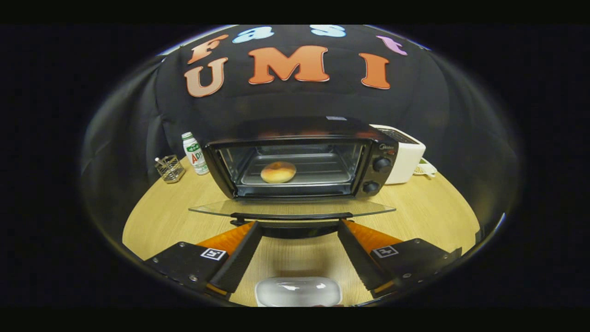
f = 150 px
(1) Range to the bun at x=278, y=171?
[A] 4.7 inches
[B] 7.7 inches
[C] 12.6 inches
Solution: C
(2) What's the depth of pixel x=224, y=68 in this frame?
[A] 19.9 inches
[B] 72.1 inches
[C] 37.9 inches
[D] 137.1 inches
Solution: A
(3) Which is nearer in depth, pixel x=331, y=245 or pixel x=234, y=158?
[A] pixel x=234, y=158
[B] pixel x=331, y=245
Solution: B
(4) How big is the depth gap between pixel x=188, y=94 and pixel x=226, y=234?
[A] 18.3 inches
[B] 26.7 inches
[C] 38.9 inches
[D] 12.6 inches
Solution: A
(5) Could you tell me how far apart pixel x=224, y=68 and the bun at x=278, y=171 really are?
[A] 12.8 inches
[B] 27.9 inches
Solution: B
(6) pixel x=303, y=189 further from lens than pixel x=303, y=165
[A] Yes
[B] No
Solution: B
